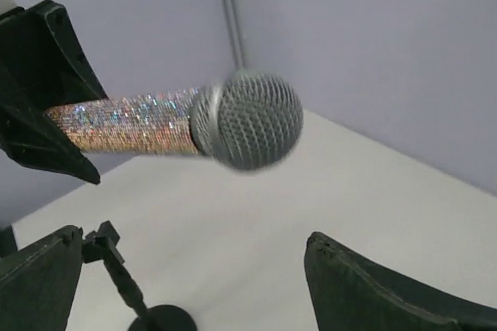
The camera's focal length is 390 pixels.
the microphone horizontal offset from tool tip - right by 0.024 meters
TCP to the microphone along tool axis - 0.063 meters
